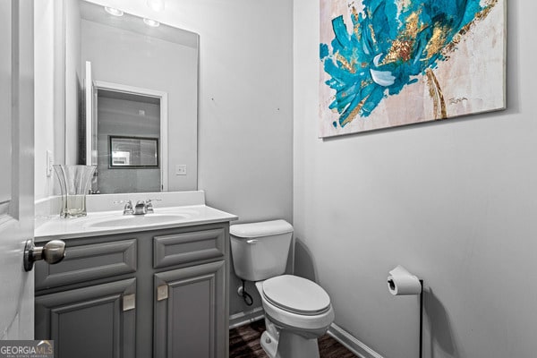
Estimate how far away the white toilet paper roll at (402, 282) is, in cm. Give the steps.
Opposite edges: (387, 280), (420, 280)
Real size ~ 15.8 cm
Apparent size = 420 - 387 = 33 px
Focal length ~ 260 px
Depth = focal length * real size / apparent size = 260 * 15.8 / 33 = 124.5 cm
